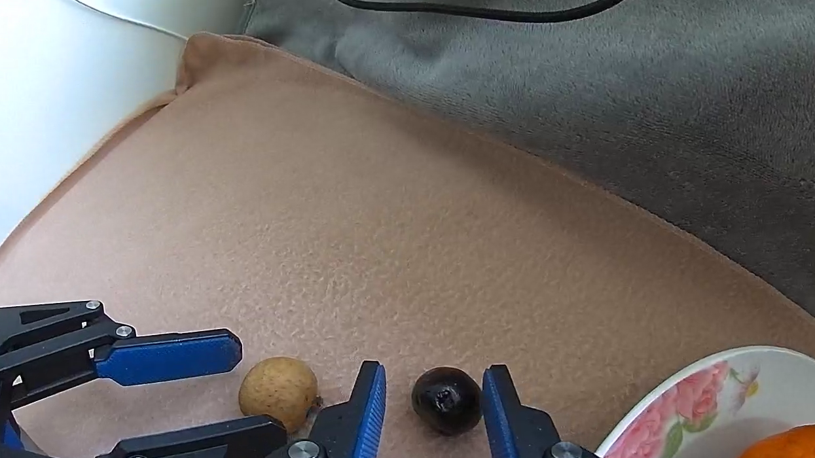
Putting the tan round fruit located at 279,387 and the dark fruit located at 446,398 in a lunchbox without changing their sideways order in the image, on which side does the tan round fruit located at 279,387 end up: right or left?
left
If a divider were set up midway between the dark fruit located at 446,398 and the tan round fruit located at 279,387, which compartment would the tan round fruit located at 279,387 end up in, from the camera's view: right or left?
left
